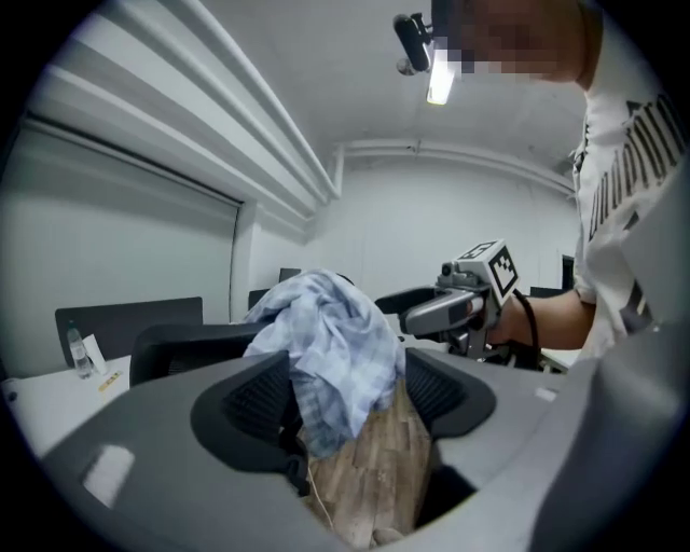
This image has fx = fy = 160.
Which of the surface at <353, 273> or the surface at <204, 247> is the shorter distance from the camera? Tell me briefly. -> The surface at <204, 247> is closer.
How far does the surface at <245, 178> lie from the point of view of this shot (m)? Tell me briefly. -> Estimated at 1.09 metres.
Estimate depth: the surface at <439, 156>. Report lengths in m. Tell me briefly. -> I'd say 1.58 metres.
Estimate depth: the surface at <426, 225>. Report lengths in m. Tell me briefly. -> The surface at <426, 225> sits about 1.87 metres away.
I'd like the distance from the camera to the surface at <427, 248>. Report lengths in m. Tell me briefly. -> That's 1.86 metres.
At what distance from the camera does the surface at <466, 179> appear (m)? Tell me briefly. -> Somewhere near 1.75 metres.
